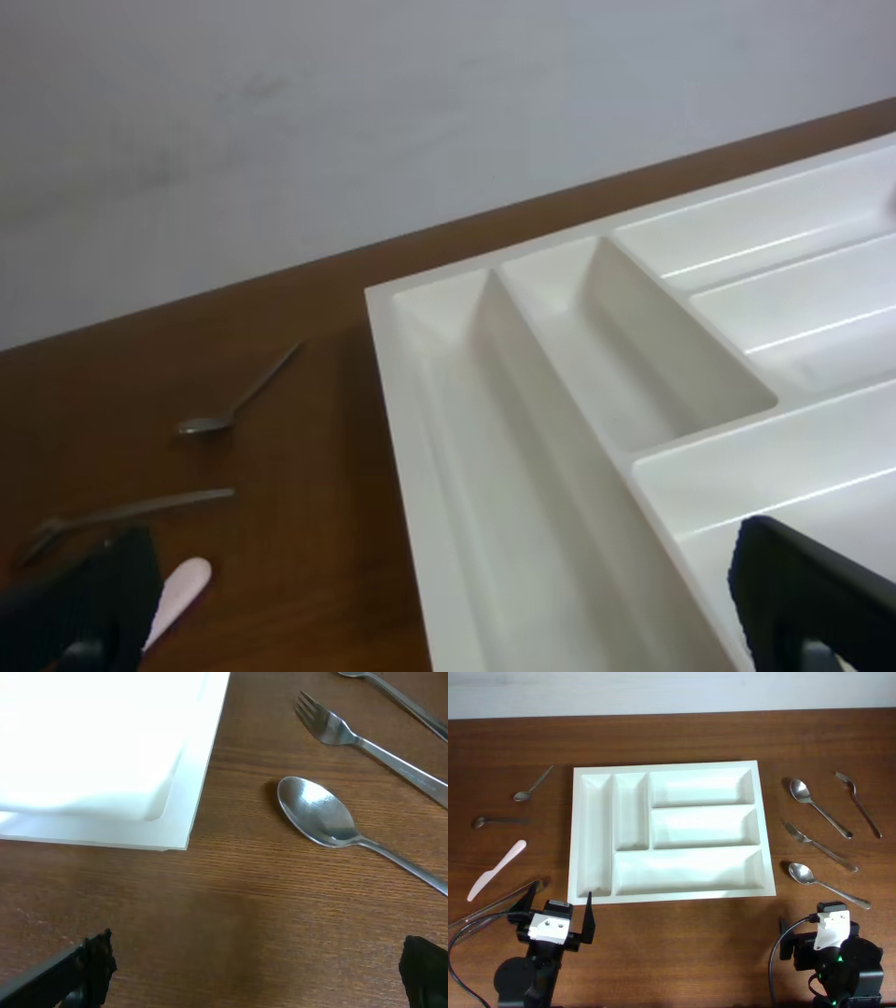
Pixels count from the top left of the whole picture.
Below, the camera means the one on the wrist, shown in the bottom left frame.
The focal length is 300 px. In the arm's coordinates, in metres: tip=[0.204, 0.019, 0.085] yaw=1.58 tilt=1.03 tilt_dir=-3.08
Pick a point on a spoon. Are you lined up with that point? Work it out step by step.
Spoon: pixel (332, 821)
Where the gripper would land, going straight down: (265, 991)
Gap right in the image ≈ 0.050 m
Gap up in the image ≈ 0.110 m
Image right, in the arm's axes = (cos(yaw), sin(yaw)) = (cos(1.58), sin(1.58)) = (-0.009, 1.000)
Image up, in the arm's axes = (-sin(yaw), cos(yaw)) = (-1.000, -0.009)
Move = gap right × image right + gap up × image up = 0.050 × (-0.009, 1.000) + 0.110 × (-1.000, -0.009) = (-0.110, 0.049) m
New position = tip + move = (0.204, 0.019) + (-0.110, 0.049) = (0.094, 0.068) m
Distance to move = √((-0.110)² + 0.049²) = 0.120 m
Lined up (within 0.02 m)? 0.120 ≥ 0.02, so no
